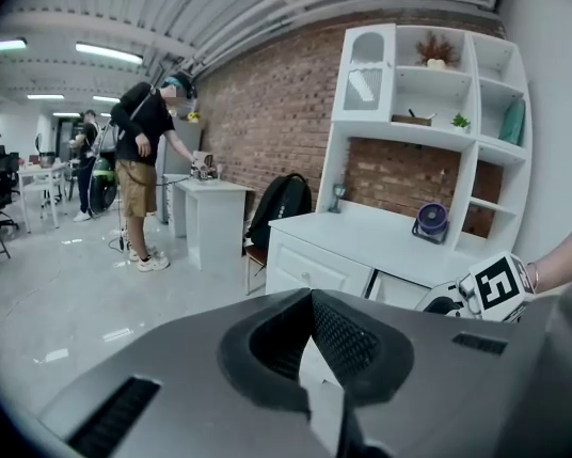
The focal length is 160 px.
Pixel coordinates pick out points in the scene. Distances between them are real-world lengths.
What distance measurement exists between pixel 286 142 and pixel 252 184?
558 mm

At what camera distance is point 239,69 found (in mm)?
1530

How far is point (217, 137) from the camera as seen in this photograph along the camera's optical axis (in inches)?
75.93

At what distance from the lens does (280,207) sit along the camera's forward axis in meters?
1.014

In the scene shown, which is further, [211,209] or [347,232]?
[211,209]

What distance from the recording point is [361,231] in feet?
2.175

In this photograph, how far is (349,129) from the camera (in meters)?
0.779

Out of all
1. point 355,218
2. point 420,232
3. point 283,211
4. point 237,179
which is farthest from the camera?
point 237,179

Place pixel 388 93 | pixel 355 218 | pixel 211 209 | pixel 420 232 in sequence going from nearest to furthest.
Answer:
1. pixel 388 93
2. pixel 420 232
3. pixel 355 218
4. pixel 211 209

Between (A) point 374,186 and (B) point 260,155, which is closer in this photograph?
(A) point 374,186

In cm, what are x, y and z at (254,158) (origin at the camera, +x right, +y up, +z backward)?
(-33.1, 70.4, -153.8)

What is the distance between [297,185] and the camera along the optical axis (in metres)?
0.952

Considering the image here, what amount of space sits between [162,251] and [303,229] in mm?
1673

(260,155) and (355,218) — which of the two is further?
(260,155)

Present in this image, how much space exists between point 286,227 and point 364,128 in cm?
67.8

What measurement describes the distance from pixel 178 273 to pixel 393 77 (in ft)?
6.498

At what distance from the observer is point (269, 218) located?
1.044 metres

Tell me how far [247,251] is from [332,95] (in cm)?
132.1

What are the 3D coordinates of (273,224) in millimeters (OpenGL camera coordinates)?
(-46, 16, -610)

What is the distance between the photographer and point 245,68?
1457 millimetres

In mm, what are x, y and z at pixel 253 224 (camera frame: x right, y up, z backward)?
(-216, 27, -1073)

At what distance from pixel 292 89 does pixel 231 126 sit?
3.064ft

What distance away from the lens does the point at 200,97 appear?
7.299 feet
